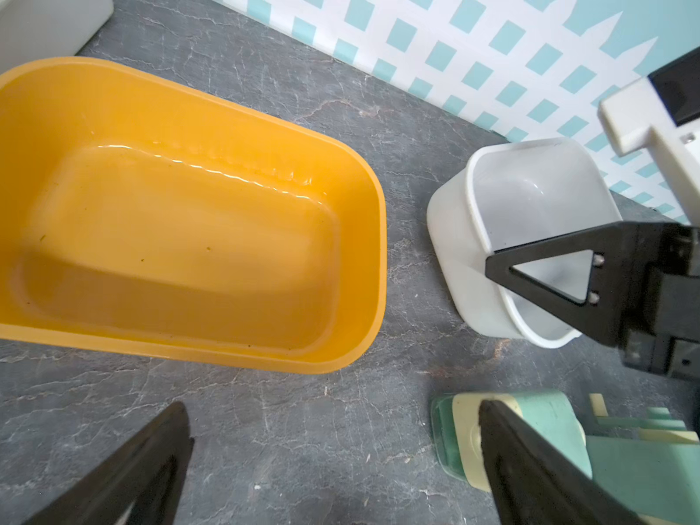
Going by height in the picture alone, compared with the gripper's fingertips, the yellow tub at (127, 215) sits higher.
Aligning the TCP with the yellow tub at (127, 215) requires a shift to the left.
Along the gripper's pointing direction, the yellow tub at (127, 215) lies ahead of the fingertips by 14.5 cm.
